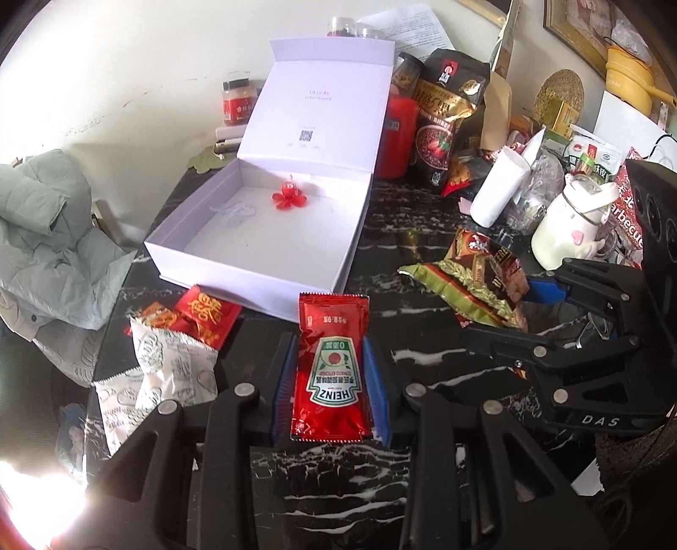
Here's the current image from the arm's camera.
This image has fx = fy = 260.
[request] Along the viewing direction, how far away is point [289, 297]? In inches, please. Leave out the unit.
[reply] 8.9
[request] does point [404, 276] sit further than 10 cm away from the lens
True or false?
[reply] True.
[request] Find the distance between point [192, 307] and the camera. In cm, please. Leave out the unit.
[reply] 22.9
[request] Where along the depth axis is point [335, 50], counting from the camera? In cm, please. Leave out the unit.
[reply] 33.3
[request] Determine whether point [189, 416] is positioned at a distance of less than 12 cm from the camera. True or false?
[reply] True.
